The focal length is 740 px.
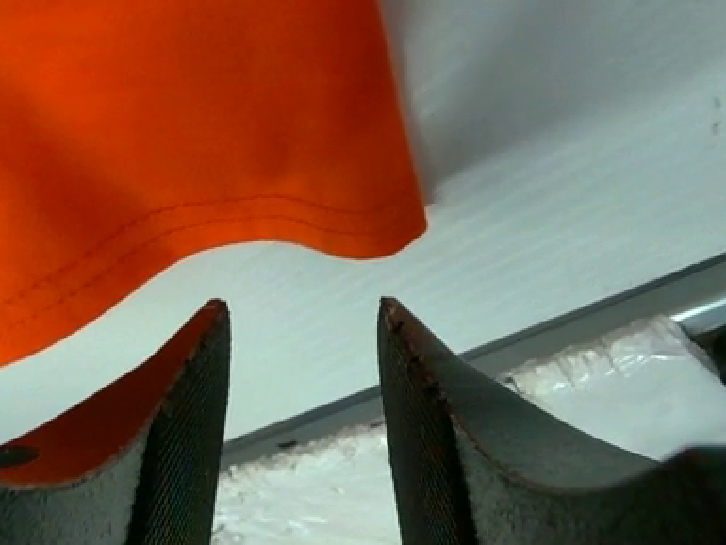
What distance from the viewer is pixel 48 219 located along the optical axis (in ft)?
0.526

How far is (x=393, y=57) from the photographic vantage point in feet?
0.433

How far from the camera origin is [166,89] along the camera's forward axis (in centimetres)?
13.8

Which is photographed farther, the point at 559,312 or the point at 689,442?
the point at 689,442

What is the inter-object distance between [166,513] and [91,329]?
146 mm

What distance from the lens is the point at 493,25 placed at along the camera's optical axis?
125mm

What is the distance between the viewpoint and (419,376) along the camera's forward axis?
0.111 meters

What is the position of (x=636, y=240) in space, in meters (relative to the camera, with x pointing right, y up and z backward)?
(0.059, 0.007, -0.164)

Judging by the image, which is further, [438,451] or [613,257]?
[613,257]

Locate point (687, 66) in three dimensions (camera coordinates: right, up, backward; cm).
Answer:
(5.5, 3.5, -12.8)

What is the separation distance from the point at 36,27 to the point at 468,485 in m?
0.110

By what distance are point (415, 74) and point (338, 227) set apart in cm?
4.3

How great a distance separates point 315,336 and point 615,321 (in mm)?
79

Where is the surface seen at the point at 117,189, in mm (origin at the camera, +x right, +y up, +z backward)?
(-54, 18, -159)

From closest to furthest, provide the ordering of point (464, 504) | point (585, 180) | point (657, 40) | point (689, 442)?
point (464, 504) → point (657, 40) → point (585, 180) → point (689, 442)

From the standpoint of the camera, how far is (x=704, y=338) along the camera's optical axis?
18.5 centimetres

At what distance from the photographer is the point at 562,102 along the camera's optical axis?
137 millimetres

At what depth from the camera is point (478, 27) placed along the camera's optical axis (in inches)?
4.94

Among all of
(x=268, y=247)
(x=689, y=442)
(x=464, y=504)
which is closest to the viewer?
(x=464, y=504)

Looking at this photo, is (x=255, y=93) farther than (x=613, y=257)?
No

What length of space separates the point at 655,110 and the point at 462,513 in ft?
0.294

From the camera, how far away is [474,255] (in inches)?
6.86
